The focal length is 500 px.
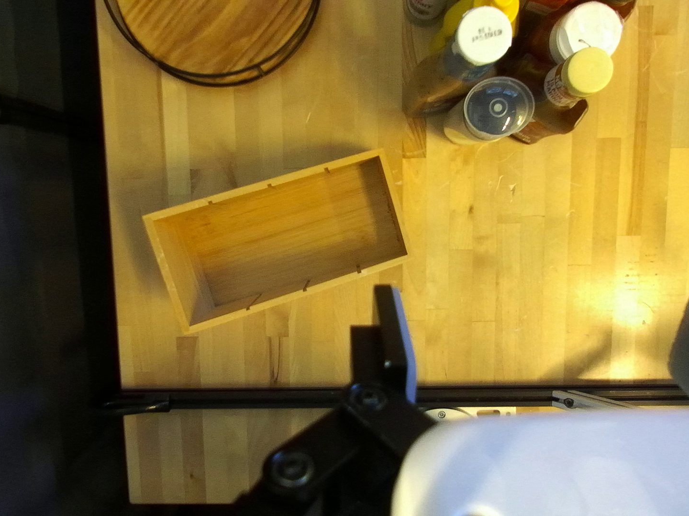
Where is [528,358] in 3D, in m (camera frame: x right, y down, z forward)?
(0.226, 0.124, 0.623)

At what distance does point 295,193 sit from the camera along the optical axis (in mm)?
593

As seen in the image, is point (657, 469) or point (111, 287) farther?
point (111, 287)

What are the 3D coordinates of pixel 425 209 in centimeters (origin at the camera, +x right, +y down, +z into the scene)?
(9.7, -5.7, 60.5)

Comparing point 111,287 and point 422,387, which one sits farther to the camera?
point 111,287

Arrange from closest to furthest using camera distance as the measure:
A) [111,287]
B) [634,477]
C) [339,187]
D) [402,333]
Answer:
[634,477], [402,333], [339,187], [111,287]

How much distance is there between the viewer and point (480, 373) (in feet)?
2.05

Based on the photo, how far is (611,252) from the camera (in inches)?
24.00

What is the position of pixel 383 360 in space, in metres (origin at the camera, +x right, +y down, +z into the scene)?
(0.009, 0.024, 0.115)

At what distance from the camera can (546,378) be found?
625mm

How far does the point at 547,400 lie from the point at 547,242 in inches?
7.51

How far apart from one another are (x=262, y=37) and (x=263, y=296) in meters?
0.29

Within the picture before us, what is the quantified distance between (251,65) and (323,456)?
21.33 inches

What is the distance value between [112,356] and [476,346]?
0.49m

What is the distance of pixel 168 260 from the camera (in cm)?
50.1

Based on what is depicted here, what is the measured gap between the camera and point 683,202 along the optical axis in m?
0.60

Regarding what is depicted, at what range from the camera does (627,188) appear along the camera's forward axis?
0.60 metres

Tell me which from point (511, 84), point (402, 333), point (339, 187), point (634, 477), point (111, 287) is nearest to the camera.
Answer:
point (634, 477)

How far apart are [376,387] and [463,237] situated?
0.52 meters

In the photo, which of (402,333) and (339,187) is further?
(339,187)

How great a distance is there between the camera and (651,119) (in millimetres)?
594

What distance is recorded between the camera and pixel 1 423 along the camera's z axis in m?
0.61

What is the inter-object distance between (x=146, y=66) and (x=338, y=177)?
0.26 m
